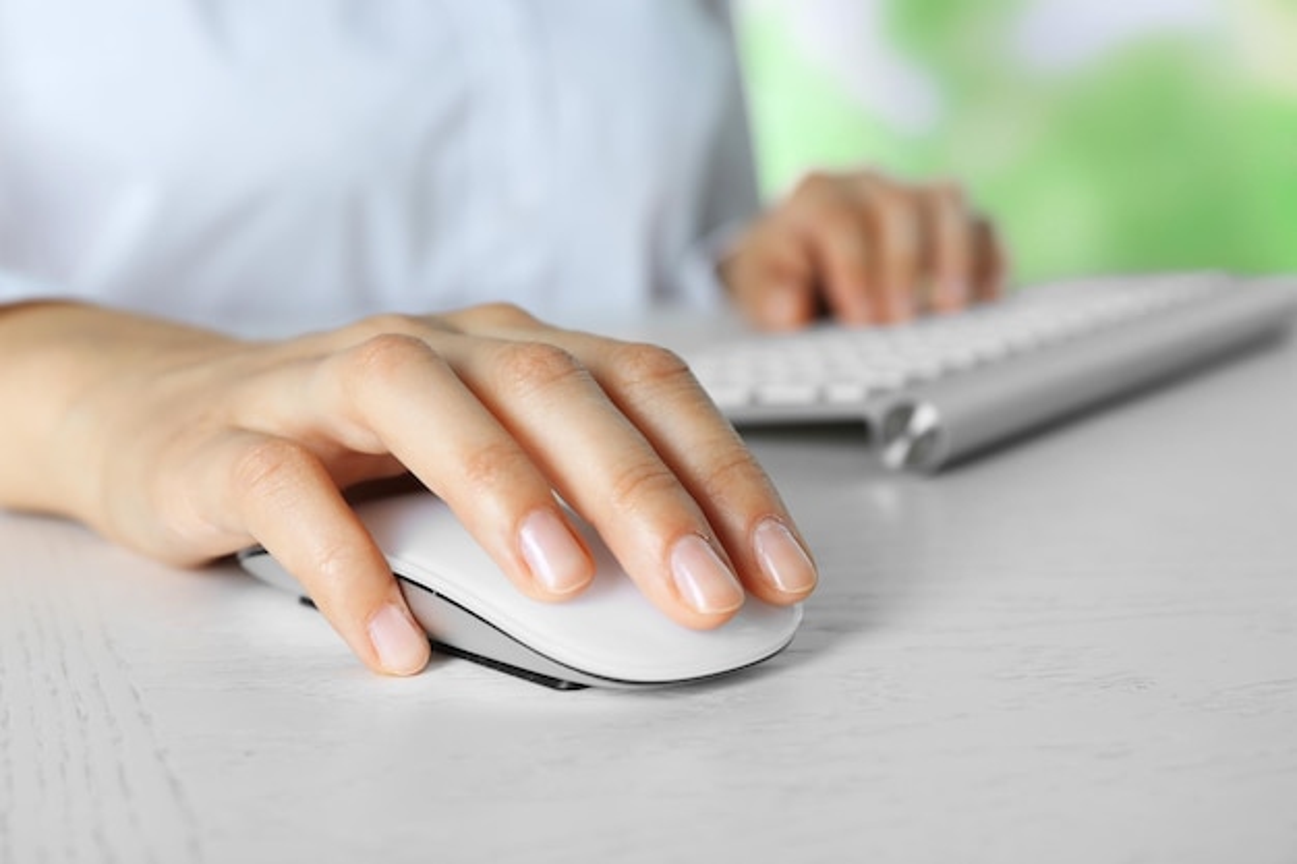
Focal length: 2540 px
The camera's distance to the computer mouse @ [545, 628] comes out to 46.8 centimetres.
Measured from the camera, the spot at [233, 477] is 52.9 centimetres away.
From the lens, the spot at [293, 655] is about 50.2 centimetres away.
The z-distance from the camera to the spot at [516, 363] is 51.7 centimetres.
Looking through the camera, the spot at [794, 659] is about 48.6 centimetres away.
